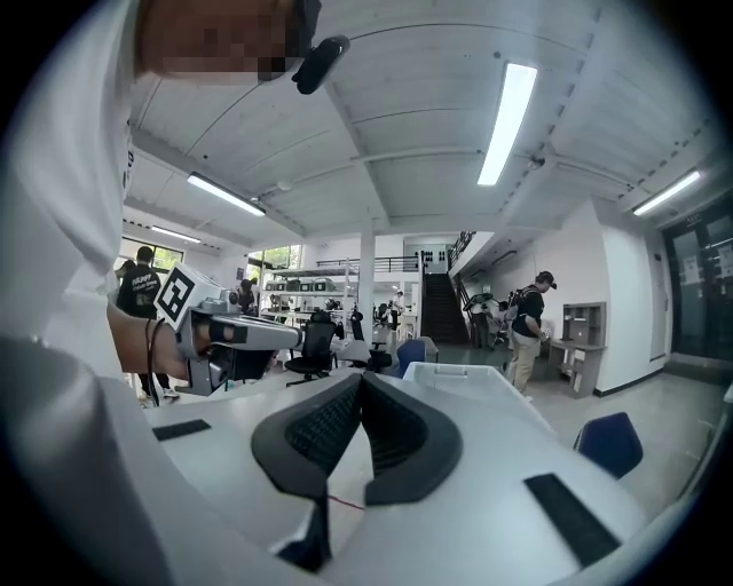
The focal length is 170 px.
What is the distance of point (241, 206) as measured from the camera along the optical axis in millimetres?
1953

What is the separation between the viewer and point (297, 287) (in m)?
3.09

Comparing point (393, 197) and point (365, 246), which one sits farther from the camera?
point (365, 246)

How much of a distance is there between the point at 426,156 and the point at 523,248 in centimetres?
377.5

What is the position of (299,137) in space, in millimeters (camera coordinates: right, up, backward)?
(-698, 1548, -1362)

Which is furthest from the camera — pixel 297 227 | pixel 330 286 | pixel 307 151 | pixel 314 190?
pixel 297 227

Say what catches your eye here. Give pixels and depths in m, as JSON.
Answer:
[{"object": "container", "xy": [470, 383], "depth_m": 0.751}]

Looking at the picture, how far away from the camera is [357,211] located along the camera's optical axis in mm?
2926

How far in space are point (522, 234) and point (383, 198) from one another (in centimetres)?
320.4

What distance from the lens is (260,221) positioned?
3.16 m

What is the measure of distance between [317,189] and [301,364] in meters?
2.50

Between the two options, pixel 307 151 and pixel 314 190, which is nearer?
pixel 307 151

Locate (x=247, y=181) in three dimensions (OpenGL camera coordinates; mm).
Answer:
(-1704, 1534, -1931)

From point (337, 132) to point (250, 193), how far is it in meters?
1.81

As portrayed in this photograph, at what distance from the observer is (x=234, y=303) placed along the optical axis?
0.21m

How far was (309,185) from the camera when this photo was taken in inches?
86.87

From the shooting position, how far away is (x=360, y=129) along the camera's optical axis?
52.13 inches

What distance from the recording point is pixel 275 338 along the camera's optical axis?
0.18m
